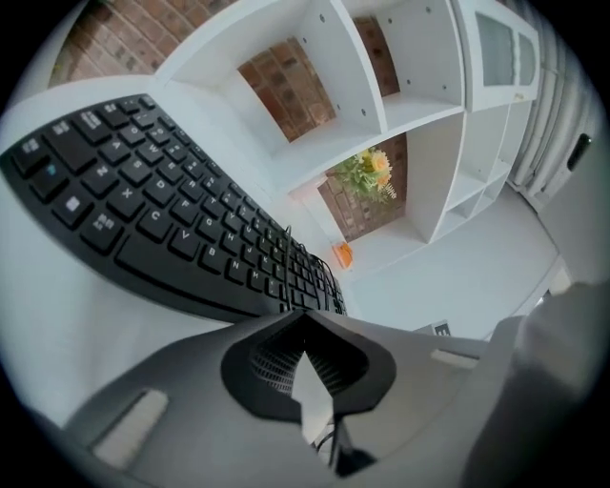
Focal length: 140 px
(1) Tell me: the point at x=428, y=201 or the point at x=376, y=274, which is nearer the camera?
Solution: the point at x=428, y=201
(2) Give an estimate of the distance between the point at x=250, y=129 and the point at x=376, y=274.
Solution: 87.4 cm
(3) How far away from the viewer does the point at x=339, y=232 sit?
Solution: 78.3 cm
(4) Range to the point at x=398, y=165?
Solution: 61.0 cm
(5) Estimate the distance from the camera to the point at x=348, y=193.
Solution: 70.4 cm
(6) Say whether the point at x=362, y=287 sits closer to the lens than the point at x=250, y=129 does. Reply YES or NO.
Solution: NO
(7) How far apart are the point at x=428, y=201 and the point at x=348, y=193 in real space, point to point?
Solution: 38.6 cm
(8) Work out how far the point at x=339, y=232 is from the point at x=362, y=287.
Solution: 34.7 cm
